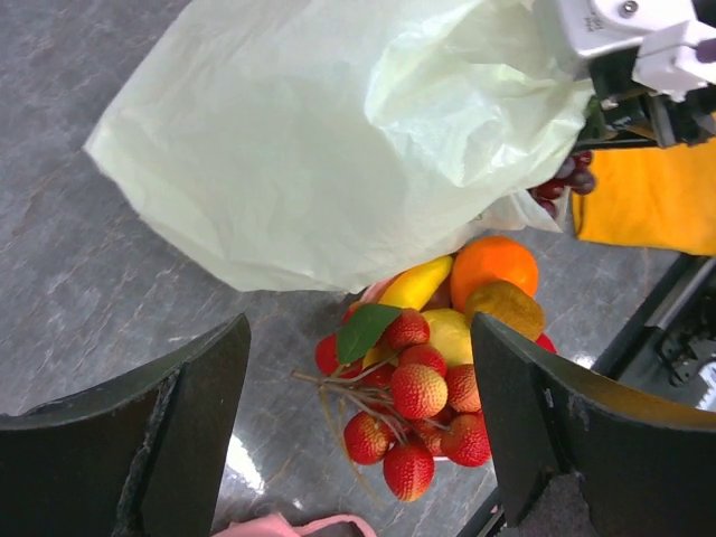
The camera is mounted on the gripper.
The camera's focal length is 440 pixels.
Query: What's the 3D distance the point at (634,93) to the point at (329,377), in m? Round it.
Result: approx 0.24m
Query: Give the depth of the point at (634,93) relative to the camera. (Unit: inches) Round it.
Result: It's about 7in away.
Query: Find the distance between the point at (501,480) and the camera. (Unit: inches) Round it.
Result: 5in.
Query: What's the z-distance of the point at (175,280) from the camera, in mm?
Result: Somewhere near 373mm.
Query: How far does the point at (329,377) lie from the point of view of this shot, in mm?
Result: I'd estimate 303mm.
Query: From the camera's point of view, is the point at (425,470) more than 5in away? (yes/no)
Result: Yes
